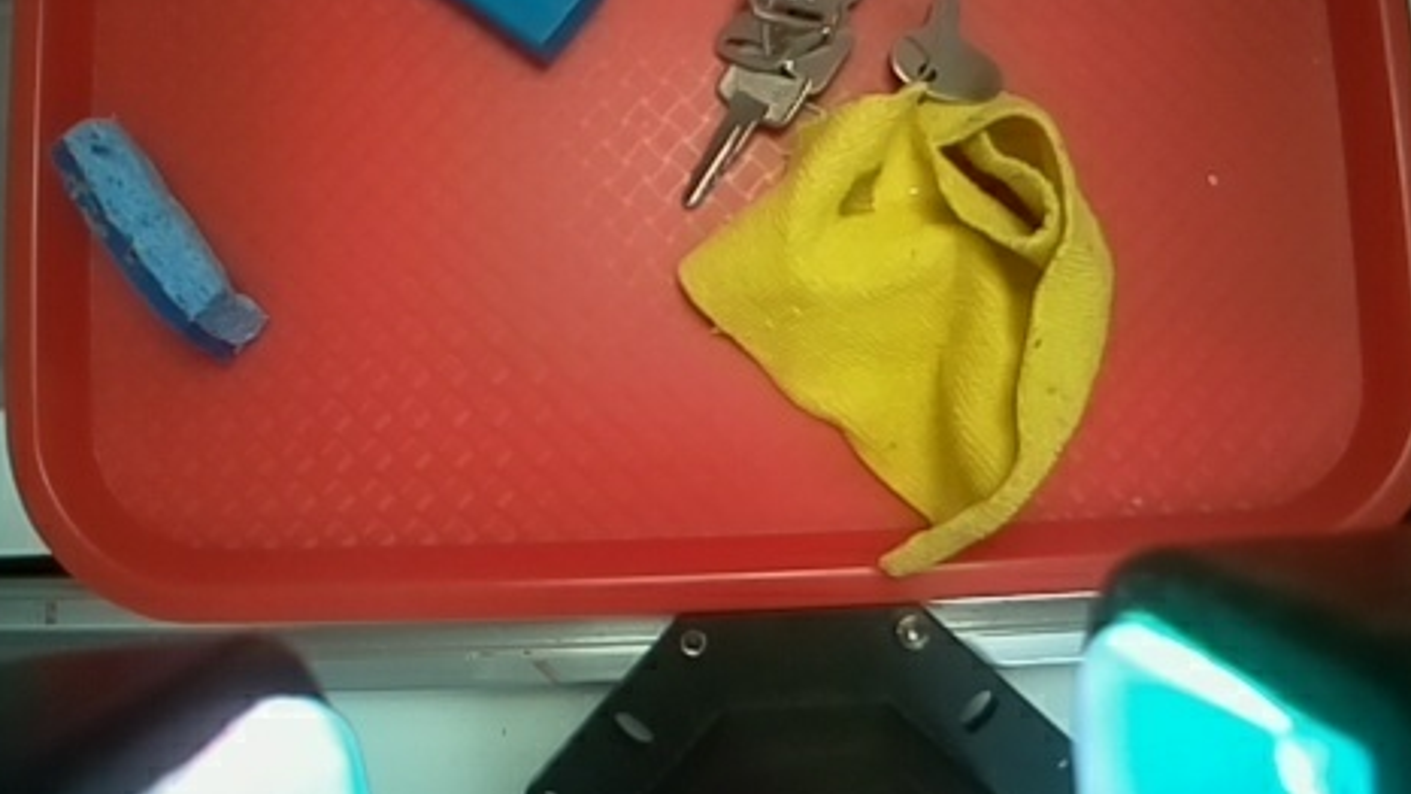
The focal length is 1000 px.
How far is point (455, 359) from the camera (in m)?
0.291
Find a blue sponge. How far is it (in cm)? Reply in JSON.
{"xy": [116, 186], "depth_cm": 26.6}
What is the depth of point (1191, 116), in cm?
29.6
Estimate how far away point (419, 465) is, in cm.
28.9
